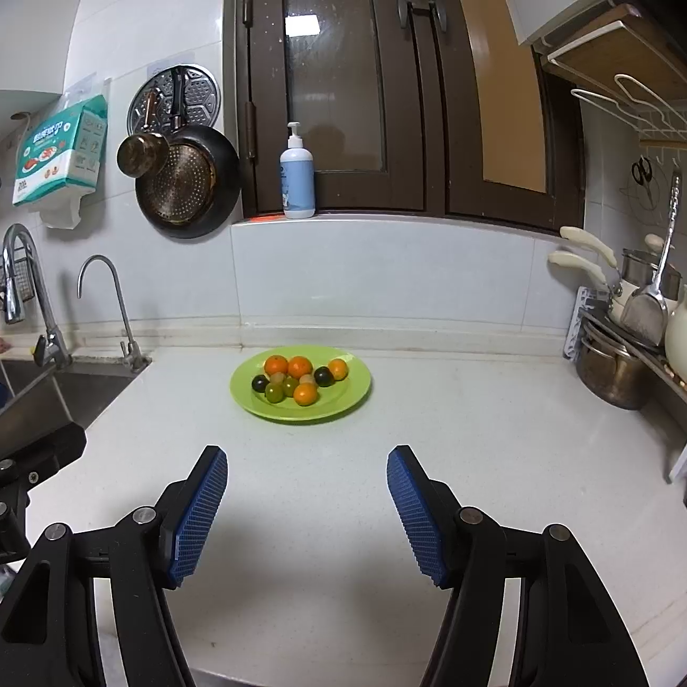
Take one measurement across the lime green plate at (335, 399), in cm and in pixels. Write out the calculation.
Actual size ≈ 21.2 cm
Opposite edges: (230, 383), (370, 383)
Size in the image = 370 − 230 = 140 px
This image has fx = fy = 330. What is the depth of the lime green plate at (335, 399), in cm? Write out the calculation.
Distance from the camera = focal length × actual size / size in the image = 330 × 21.2 / 140 = 50.0 cm
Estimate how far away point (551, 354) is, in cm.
54.9
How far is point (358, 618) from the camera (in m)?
0.198
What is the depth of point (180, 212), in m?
0.501
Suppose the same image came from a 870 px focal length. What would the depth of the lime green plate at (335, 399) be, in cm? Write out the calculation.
Distance from the camera = focal length × actual size / size in the image = 870 × 21.2 / 140 = 131.7 cm
